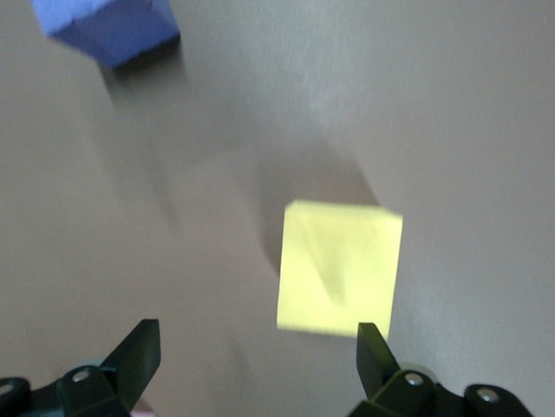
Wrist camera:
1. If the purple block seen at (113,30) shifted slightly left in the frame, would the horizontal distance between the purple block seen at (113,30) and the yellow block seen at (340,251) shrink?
no
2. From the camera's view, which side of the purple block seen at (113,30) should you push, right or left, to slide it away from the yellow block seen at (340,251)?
right
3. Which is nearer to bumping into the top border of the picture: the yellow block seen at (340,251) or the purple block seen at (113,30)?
the purple block
